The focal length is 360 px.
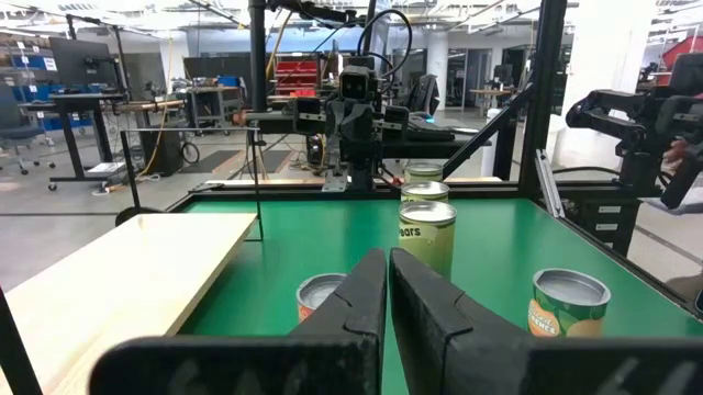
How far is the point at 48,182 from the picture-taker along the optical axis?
13.172 ft

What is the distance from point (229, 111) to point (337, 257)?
5.409 meters

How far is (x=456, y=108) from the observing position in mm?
4766

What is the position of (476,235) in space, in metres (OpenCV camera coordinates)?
(0.197, 0.056, 0.577)

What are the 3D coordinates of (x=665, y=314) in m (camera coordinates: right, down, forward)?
(0.336, 0.123, 0.381)

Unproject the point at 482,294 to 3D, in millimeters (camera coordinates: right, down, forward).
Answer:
(150, 110, 416)

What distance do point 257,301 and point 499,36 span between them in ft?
16.663

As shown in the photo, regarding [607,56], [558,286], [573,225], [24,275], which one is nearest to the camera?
[558,286]

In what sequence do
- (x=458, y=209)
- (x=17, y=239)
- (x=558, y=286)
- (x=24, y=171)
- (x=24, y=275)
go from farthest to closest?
(x=24, y=171)
(x=17, y=239)
(x=24, y=275)
(x=458, y=209)
(x=558, y=286)

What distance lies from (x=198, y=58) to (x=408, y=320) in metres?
5.603

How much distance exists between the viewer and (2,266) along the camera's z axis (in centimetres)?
228.5

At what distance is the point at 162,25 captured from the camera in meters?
4.742

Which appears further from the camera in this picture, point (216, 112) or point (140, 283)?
point (216, 112)

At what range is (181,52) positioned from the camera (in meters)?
4.899

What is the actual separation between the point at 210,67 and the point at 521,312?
17.798 ft

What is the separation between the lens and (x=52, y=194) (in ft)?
11.879

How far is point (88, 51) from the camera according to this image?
3.654 m

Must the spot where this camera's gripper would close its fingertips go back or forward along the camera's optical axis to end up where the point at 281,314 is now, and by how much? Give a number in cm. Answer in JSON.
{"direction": "forward", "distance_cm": 27.9}

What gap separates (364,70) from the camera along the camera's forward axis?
57.1 cm

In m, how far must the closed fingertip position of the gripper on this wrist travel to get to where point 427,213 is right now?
0.352

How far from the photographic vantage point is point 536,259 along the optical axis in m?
0.498

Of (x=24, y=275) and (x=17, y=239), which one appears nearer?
(x=24, y=275)

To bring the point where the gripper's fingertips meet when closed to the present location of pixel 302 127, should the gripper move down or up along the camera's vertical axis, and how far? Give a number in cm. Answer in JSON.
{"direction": "up", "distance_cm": 14.1}

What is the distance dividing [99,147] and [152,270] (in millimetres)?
4892

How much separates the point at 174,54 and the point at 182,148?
1395mm

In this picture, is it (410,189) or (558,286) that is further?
(410,189)

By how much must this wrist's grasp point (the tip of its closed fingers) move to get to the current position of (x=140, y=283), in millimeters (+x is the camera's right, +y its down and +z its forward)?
(-237, 68, 263)
